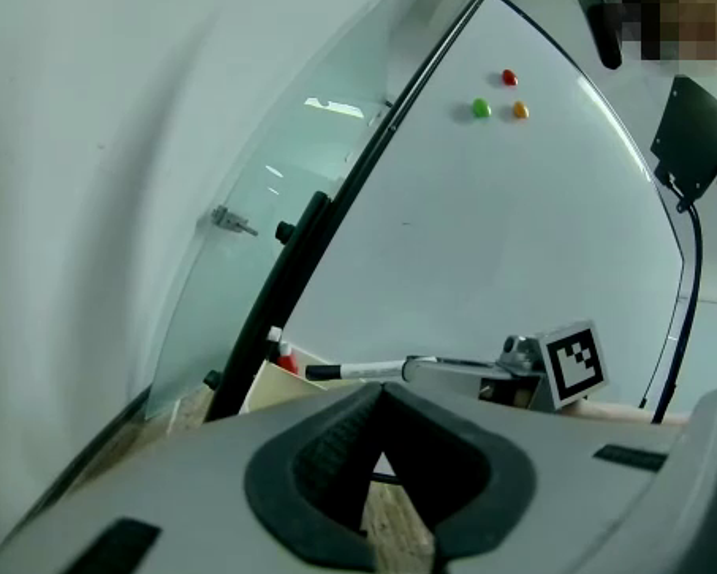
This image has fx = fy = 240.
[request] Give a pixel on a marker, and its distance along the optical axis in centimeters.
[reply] (356, 372), 24.2 cm
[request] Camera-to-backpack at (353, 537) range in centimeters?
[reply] No backpack in this image
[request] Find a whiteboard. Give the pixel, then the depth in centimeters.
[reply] (505, 241), 29.3 cm
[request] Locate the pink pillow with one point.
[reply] No pink pillow in view
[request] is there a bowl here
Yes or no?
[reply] No
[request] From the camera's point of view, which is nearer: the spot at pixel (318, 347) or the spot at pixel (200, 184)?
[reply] The spot at pixel (318, 347)
